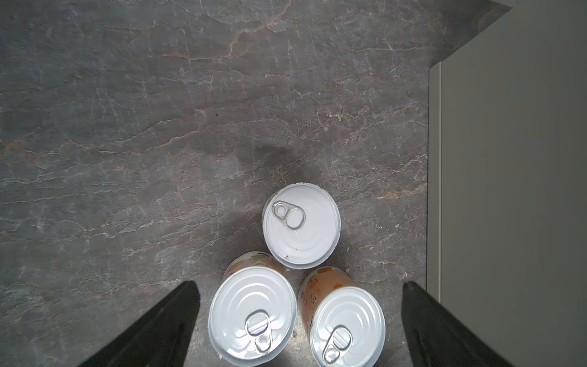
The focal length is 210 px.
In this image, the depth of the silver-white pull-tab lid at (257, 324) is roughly 18.0cm.
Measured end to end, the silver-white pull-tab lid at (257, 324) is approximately 3.2cm.
